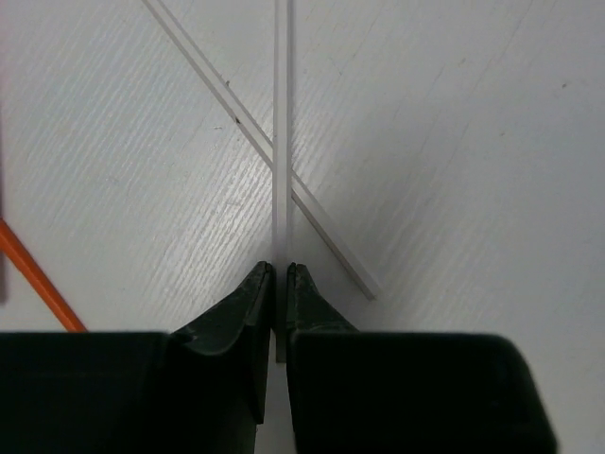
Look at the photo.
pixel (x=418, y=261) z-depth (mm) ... 165
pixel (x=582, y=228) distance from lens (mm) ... 166
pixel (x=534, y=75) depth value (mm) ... 165
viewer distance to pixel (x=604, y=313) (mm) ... 167
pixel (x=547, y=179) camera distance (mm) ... 165
